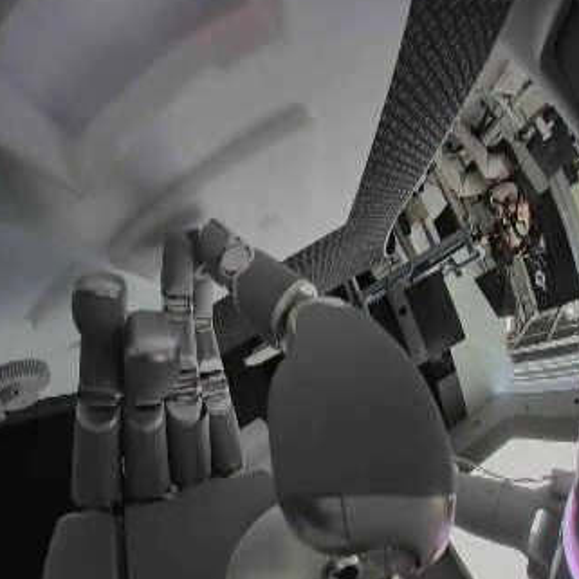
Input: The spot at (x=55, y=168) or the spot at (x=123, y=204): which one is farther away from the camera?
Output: The spot at (x=123, y=204) is deeper.
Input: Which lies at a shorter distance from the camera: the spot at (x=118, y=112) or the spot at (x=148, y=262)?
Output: the spot at (x=118, y=112)
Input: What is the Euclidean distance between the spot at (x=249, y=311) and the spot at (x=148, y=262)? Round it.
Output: Just about 7 cm.
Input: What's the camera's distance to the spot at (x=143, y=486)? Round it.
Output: Around 6 cm.
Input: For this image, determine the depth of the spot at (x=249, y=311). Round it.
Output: Close to 9 cm.
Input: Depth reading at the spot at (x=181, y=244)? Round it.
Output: It's 11 cm away.
